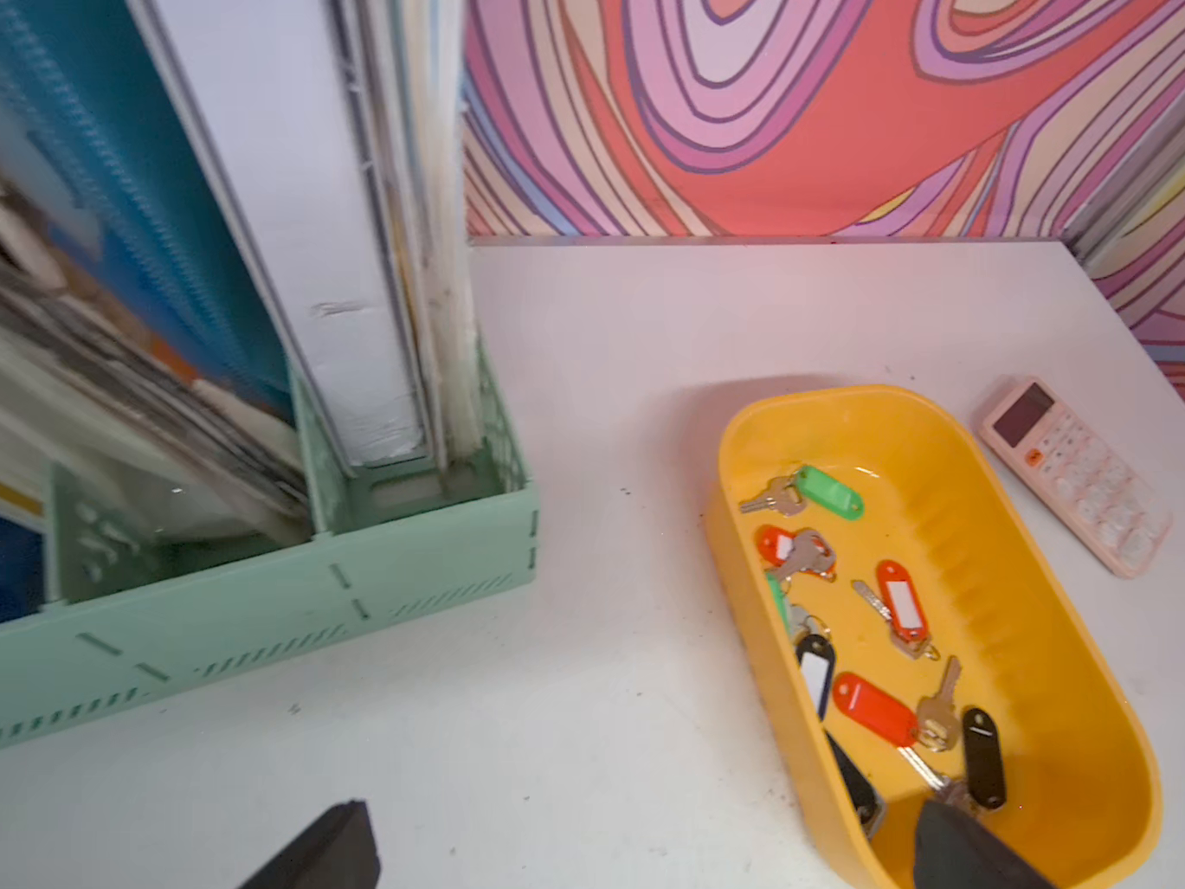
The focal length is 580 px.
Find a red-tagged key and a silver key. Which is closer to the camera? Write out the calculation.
Red-tagged key: pixel (864, 701), depth ~ 32.4 cm
Silver key: pixel (783, 499), depth ~ 38.3 cm
Depths: 32.4 < 38.3
Closer to the camera: red-tagged key
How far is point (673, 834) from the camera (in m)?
0.276
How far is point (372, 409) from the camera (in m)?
0.281
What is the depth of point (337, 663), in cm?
28.0
